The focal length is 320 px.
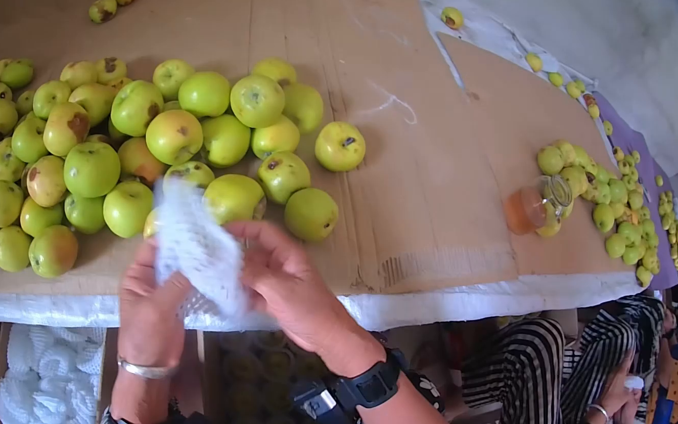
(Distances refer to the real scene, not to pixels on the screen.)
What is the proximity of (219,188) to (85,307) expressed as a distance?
226 mm

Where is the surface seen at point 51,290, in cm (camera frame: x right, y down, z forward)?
(-35.0, 8.4, 25.7)

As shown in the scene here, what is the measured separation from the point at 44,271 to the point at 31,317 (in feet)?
0.331

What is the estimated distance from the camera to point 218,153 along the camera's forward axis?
1.096ft

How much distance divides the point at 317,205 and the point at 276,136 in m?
0.101

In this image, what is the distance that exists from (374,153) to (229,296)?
30.7 centimetres

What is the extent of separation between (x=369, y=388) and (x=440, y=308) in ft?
0.633

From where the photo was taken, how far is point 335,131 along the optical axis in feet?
1.220

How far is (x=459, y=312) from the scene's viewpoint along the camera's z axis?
0.392 meters

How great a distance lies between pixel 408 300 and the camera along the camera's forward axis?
37.7 centimetres

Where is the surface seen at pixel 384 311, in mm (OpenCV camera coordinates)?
(58, 118, 365)

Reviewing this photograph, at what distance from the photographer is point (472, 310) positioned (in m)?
0.400

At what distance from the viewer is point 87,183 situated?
23.8 cm

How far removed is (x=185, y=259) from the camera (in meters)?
0.199

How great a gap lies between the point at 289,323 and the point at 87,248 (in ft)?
0.888

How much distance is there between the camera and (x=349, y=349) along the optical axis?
23.0 centimetres

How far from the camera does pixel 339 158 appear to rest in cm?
37.3

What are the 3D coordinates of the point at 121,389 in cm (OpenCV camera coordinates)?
(-16.4, 13.5, 16.9)
